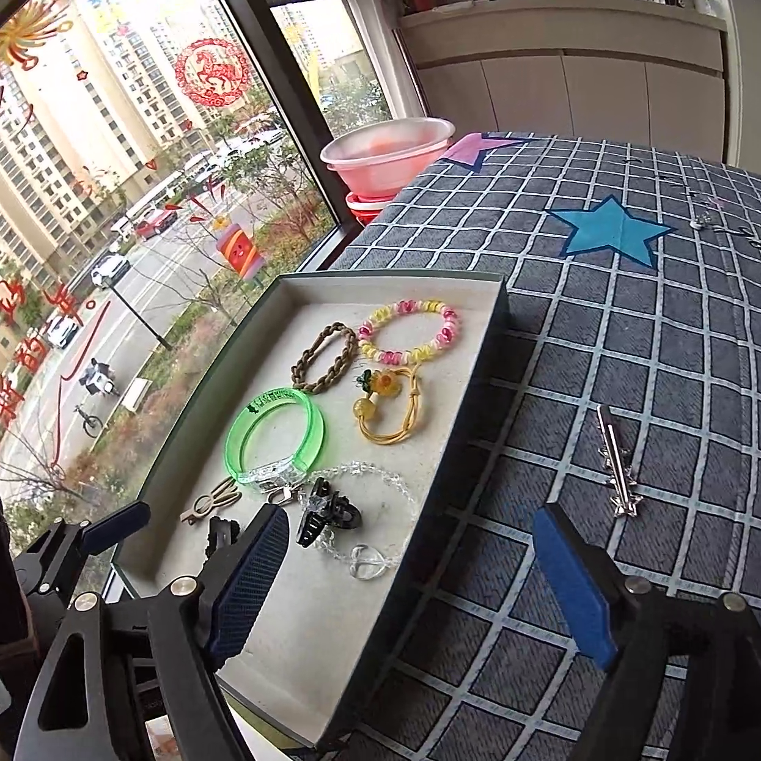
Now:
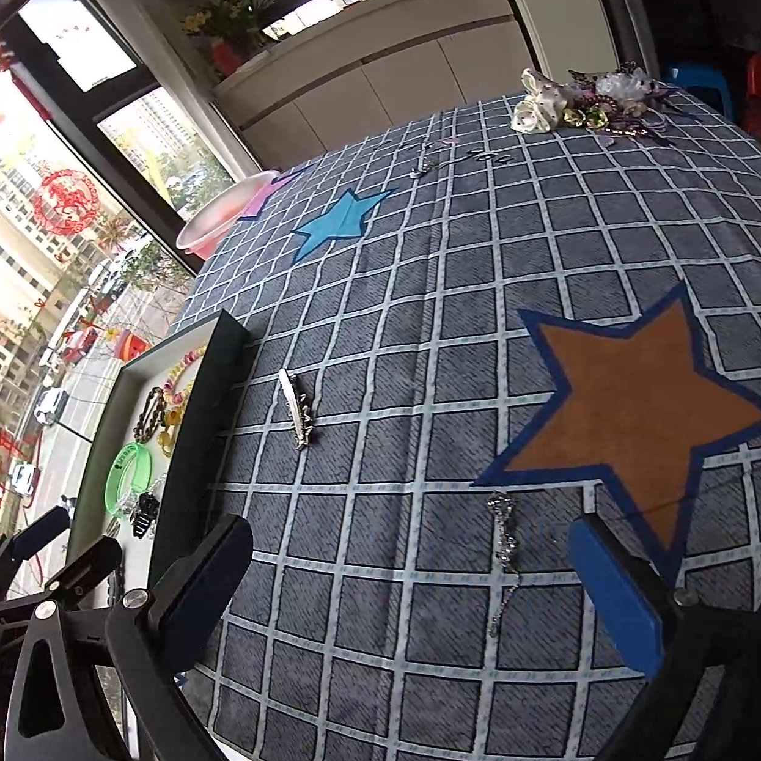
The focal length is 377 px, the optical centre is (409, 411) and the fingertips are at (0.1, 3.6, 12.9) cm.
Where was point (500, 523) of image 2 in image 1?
out of view
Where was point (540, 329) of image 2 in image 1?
out of view
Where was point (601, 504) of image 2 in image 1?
out of view
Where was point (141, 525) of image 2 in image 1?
[311, 528]
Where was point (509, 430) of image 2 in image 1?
out of view
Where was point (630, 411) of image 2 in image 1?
out of view
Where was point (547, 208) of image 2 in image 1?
out of view
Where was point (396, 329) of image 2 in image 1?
[721, 415]
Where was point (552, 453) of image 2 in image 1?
out of view
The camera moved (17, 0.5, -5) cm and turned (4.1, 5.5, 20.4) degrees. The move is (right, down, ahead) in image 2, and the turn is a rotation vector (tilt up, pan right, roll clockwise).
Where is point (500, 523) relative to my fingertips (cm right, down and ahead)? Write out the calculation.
In image 1: out of view, so can't triangulate
Depth by eye ≈ 15.6 cm
Right of the camera ≈ 4.0 cm
Down from the camera ≈ 4.9 cm
From the fingertips = (right, down, depth) - fingertips = (4.0, 4.9, 15.6) - (0.1, 3.6, 12.9) = (3.9, 1.3, 2.7) cm
If I closed now, would that point be between the fingertips? no
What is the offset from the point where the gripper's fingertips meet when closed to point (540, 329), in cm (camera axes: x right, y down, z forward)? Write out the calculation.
In image 1: out of view, so can't triangulate
Depth by eye ≈ 19.4 cm
Right of the camera ≈ 7.2 cm
Down from the camera ≈ -4.5 cm
From the fingertips = (right, down, depth) - fingertips = (7.2, -4.5, 19.4) - (0.1, 3.6, 12.9) = (7.1, -8.1, 6.5) cm
If I closed now, would that point be between the fingertips? no
